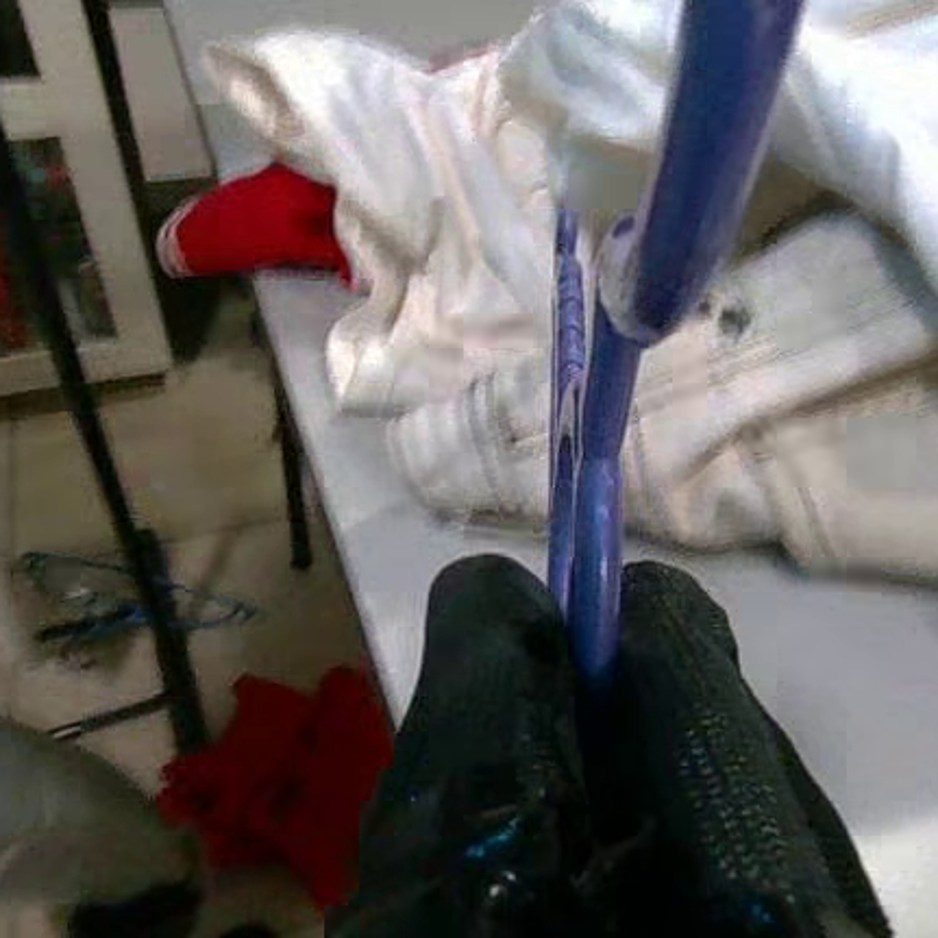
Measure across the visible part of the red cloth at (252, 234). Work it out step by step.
Actual size ~ 4.0 cm
Edge pixels: (252, 268), (254, 175)
Apparent size = sqrt((254 - 252)**2 + (268 - 175)**2) = 93 px
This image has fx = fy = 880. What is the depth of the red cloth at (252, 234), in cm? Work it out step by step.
Distance = focal length * actual size / apparent size = 880 * 4.0 / 93 = 37.8 cm
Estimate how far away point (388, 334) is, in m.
0.34
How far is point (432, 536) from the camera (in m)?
0.29
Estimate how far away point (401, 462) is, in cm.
28.0
